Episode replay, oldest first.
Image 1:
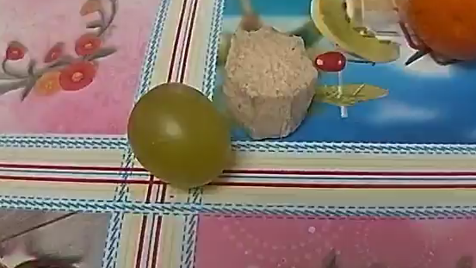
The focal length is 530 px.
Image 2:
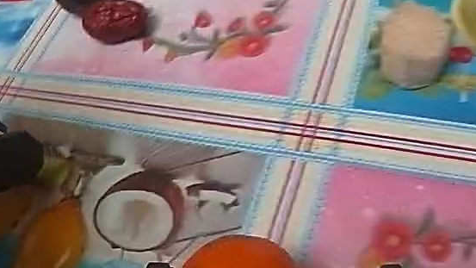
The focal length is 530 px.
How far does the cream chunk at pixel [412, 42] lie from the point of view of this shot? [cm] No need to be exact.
16 cm
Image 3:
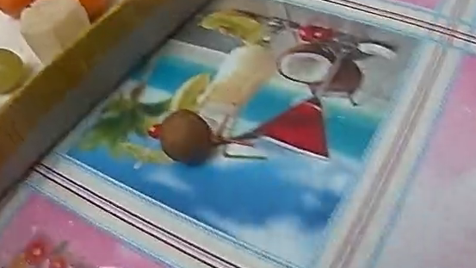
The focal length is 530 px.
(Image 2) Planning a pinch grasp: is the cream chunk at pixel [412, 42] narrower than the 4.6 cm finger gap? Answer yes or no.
yes
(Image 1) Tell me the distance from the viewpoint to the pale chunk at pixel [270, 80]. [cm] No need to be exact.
13 cm
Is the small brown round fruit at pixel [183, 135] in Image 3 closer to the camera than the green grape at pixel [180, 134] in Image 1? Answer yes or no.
no
